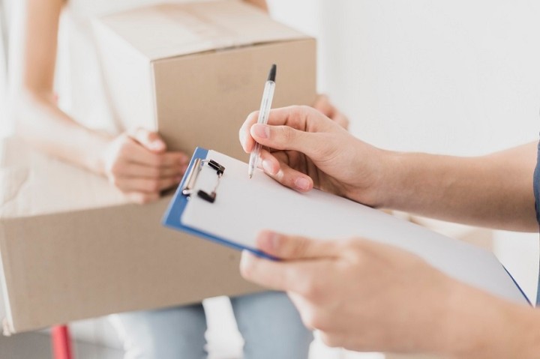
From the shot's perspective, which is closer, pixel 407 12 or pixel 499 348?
pixel 499 348

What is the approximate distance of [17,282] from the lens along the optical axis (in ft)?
3.11

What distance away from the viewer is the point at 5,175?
3.34 feet

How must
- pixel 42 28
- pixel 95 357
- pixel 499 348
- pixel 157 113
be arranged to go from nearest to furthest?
pixel 499 348 < pixel 157 113 < pixel 42 28 < pixel 95 357

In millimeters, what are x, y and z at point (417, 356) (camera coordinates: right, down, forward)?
(222, 267, 1043)

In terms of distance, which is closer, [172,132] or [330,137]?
[330,137]

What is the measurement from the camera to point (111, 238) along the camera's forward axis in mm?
963

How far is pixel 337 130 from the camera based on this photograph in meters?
0.78

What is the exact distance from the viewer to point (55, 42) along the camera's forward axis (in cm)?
113

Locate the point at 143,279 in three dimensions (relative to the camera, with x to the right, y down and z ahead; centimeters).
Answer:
(-18, 15, 100)

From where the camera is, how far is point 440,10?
1.17 metres

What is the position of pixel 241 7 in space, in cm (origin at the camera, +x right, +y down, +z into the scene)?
(-5, -28, 114)

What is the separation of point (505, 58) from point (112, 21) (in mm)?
612

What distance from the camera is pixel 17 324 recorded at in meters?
0.97

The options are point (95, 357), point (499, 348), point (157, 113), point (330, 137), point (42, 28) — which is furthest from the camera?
point (95, 357)

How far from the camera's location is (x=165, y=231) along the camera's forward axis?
3.23ft

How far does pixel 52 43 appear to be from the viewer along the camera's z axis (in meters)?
1.12

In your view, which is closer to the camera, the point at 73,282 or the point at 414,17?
the point at 73,282

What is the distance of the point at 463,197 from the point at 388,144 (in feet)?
1.85

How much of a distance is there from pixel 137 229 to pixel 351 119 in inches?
26.4

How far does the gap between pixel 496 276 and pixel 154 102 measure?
0.50 metres

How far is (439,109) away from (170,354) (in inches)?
24.4

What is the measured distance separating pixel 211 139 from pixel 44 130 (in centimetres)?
28
